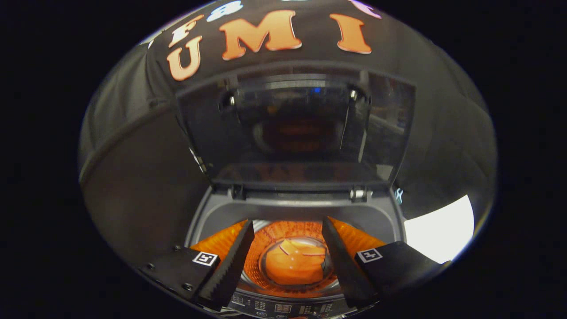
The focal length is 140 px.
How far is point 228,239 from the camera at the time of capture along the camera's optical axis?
103 mm

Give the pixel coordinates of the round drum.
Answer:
(259, 261)

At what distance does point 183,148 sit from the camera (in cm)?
24.1

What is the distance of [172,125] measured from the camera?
8.12 inches

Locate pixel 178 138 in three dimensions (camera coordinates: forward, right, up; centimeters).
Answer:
(22.5, -22.4, 5.7)

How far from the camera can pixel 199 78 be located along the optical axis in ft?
1.703

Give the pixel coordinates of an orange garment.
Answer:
(294, 262)

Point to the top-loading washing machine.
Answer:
(305, 209)

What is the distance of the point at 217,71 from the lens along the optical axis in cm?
49.6

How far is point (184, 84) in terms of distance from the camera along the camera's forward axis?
536 millimetres

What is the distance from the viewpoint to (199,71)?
1.596 ft

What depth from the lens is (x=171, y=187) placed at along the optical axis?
7.88 inches
